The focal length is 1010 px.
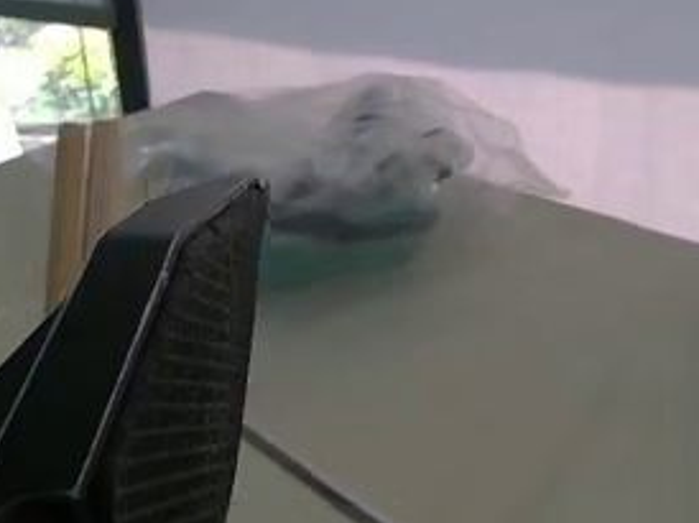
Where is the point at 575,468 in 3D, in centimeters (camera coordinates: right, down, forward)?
(10.1, 9.2, 46.0)

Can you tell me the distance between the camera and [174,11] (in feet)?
3.723

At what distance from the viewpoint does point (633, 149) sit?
849 mm

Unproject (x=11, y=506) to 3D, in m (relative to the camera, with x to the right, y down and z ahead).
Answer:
(-0.020, 0.014, 0.061)

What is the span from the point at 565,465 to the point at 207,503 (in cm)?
40.3

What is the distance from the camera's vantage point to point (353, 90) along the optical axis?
2.447 feet

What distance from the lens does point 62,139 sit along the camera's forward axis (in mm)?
302

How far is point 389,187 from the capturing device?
2.028ft

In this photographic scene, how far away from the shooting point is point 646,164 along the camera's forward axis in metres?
0.848

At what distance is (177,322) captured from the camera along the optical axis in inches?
2.98

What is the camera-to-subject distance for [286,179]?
1.972ft

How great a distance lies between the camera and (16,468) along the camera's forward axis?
63mm

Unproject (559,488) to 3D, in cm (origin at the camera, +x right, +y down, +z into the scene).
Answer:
(9.1, 9.8, 44.7)
